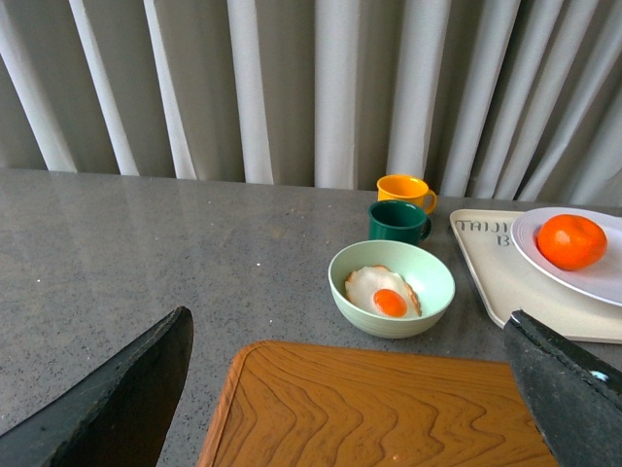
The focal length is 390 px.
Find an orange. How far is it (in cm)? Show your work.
Location: (570, 240)
Edge pixels: (551, 261), (592, 221)
Apparent size = sqrt((592 - 551)^2 + (261 - 221)^2) = 57 px
Actual size ≈ 6.9 cm
Distance = focal length * actual size / apparent size = 390 * 6.9 / 57 = 47.2 cm
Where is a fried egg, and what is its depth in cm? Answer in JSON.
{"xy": [379, 291], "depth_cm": 41.8}
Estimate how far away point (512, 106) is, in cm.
56.7
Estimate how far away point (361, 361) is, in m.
0.36
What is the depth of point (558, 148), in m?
0.61
